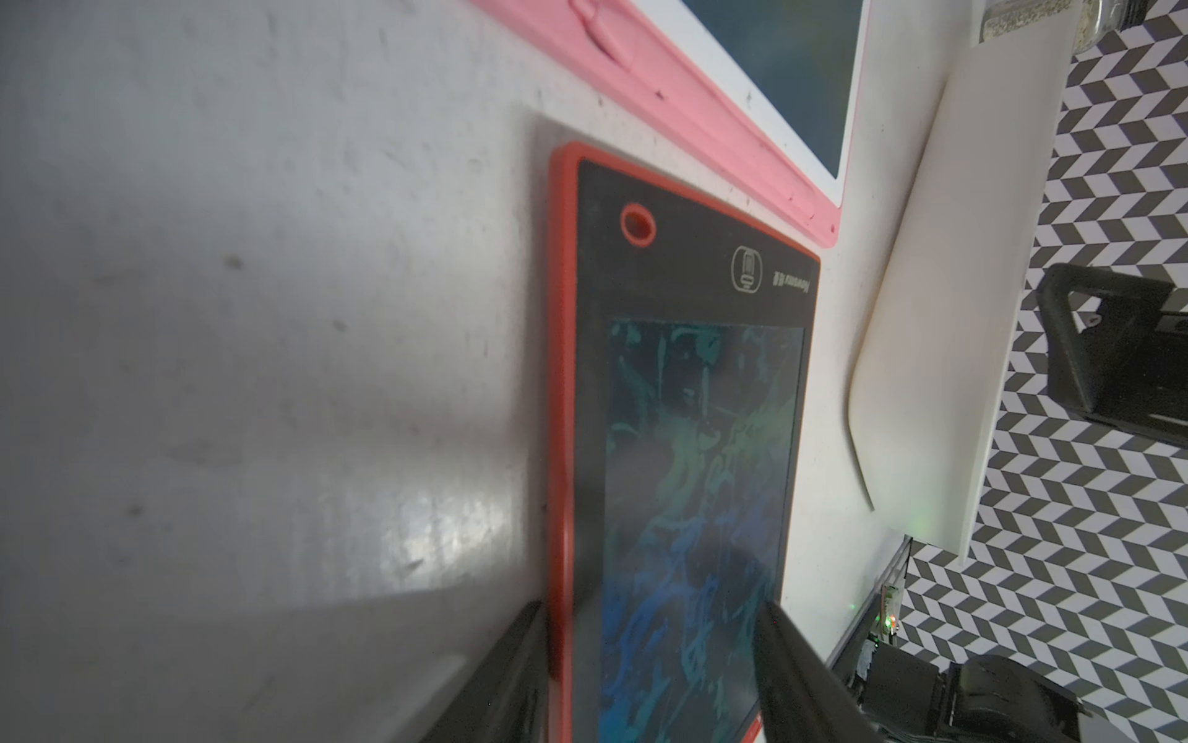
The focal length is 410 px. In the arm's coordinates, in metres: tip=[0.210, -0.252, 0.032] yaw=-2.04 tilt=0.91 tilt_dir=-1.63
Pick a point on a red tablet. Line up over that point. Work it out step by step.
Red tablet: at (682, 292)
Spot straight below the gripper: (617, 625)
Offset right in the image ≈ 0.018 m
Offset up in the image ≈ 0.071 m
Image right, in the arm's axes = (cos(yaw), sin(yaw)) = (cos(-2.04), sin(-2.04)) = (-0.452, -0.892)
Image up, in the arm's axes = (-sin(yaw), cos(yaw)) = (0.892, -0.452)
Move = offset right * image right + offset up * image up = 0.018 * (-0.452, -0.892) + 0.071 * (0.892, -0.452) = (0.055, -0.048) m
Goal = tip + move = (0.210, -0.252) + (0.055, -0.048) = (0.265, -0.300) m
Length of the move = sqrt(0.055^2 + (-0.048)^2) = 0.073 m
Lined up to begin with (within 0.02 m)? 0.073 >= 0.02, so no
